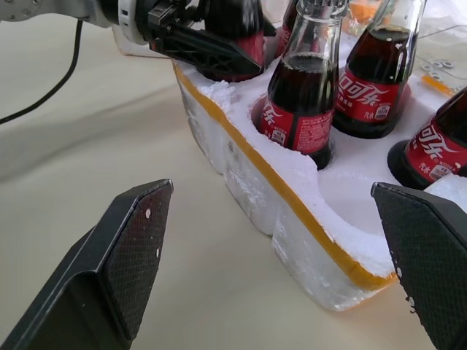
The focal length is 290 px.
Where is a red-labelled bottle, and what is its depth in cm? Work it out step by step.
Position in the image: (373, 79)
Edge pixels: (348, 58), (410, 73)
Span in the image = sqrt((410 - 348)**2 + (73 - 58)**2) = 64 px
True span ~ 4.6 cm
Depth = focal length * true span / span in the image = 290 * 4.6 / 64 = 20.8 cm
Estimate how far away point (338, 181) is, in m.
0.217
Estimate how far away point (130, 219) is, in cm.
7.0
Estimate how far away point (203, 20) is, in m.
0.242
